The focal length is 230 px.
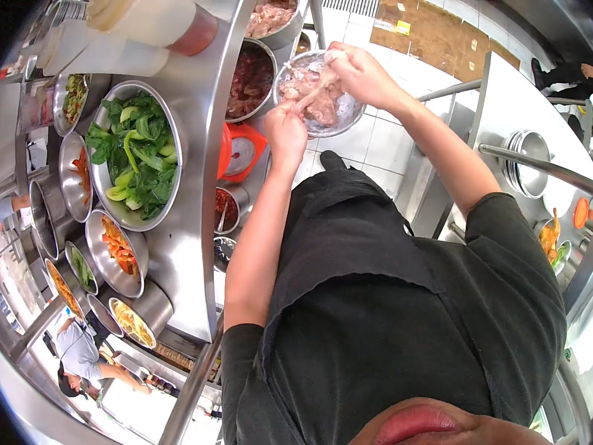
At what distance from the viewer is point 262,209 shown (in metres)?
0.350

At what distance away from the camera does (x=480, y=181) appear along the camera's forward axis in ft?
0.833

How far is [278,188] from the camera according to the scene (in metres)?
0.348

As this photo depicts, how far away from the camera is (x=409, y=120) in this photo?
0.273 metres

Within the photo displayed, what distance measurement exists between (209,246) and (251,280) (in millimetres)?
84

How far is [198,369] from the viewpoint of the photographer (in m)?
0.351

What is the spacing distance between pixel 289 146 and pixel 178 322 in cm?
40.7

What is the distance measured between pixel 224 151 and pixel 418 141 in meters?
0.353

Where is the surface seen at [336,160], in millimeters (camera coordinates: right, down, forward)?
(243, -383, 1363)

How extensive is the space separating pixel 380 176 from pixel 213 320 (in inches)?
49.13

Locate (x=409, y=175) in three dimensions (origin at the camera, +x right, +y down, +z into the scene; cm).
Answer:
(61.7, -26.4, 113.0)

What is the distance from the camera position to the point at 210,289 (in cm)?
37.3

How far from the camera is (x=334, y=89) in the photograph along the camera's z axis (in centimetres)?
36.2

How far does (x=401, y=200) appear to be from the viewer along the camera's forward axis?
3.975 ft

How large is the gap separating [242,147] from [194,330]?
431mm

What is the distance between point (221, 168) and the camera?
43.9 cm

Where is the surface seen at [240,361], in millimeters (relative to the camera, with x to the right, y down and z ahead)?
(-76, 177, 249)
